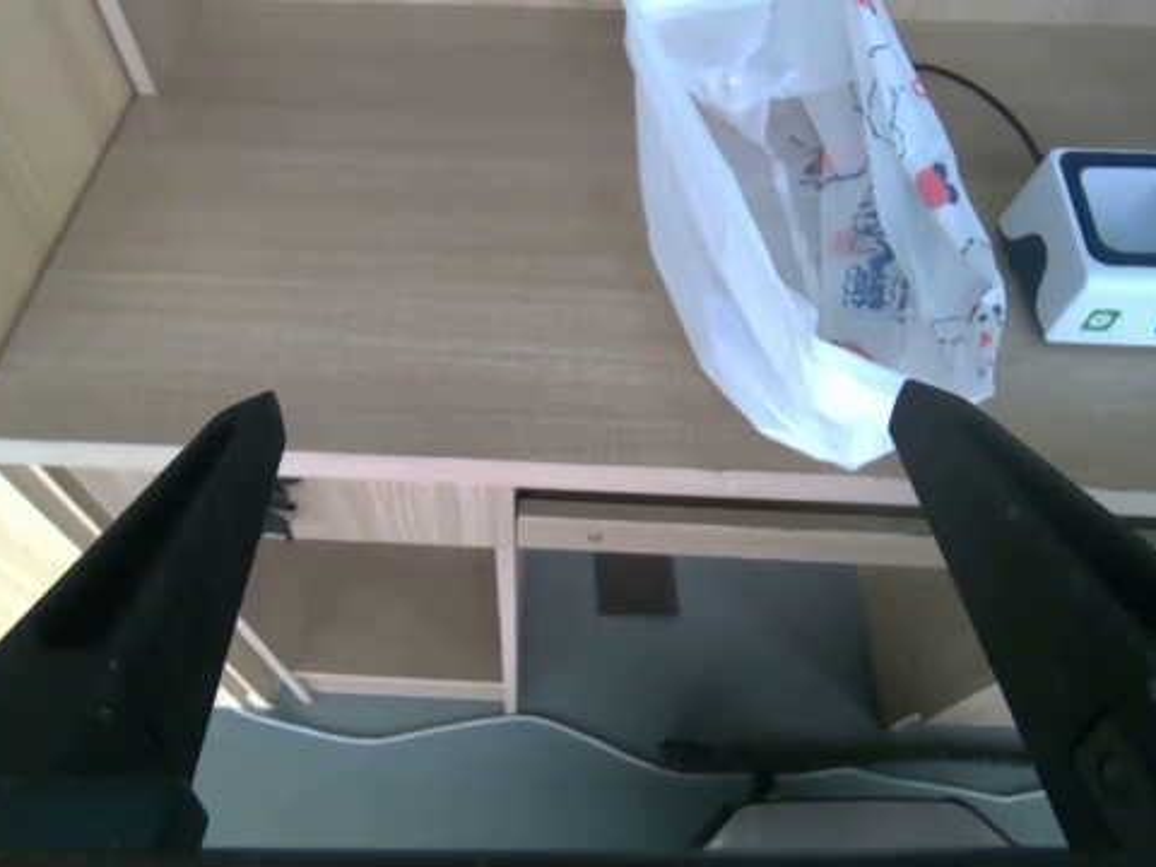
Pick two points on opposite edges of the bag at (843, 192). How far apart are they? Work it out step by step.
True size ≈ 18.6 cm
Endpoints: (656, 269), (953, 148)
Size in pixels = √((953 − 656)² + (269 − 148)²) = 321 px
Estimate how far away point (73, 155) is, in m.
0.544
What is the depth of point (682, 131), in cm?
43.8
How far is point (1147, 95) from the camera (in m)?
0.630
